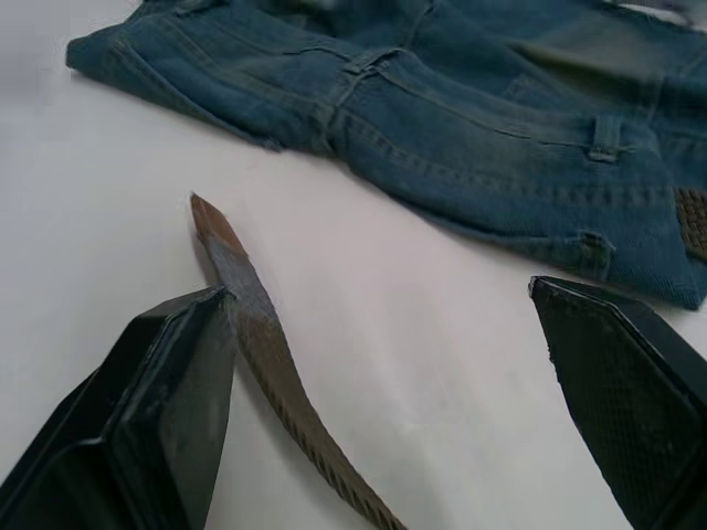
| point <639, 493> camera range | 7cm |
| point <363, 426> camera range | 17cm |
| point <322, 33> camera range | 34cm |
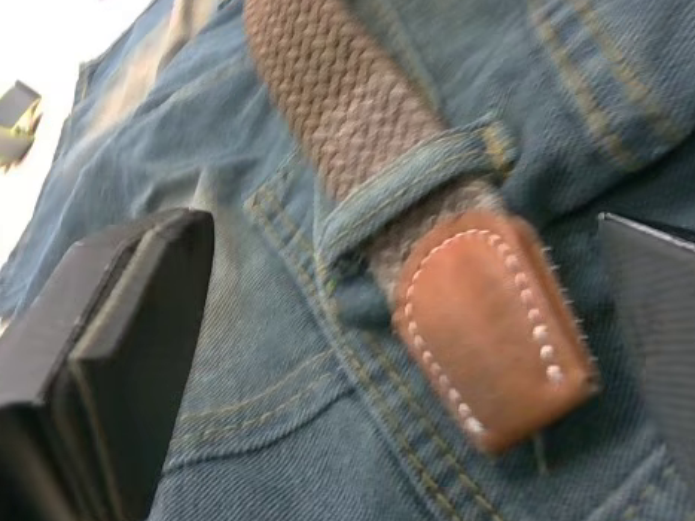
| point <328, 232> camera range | 13cm |
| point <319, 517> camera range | 12cm |
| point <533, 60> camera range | 12cm |
